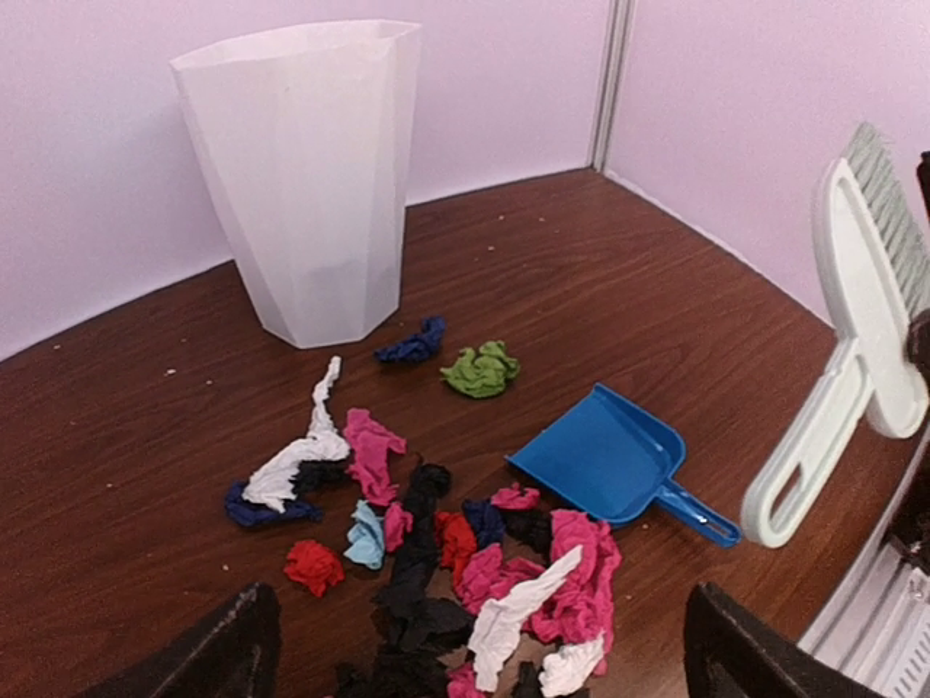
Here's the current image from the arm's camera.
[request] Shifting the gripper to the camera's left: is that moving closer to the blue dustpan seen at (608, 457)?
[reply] no
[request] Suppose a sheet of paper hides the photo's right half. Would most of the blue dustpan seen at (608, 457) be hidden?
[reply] yes
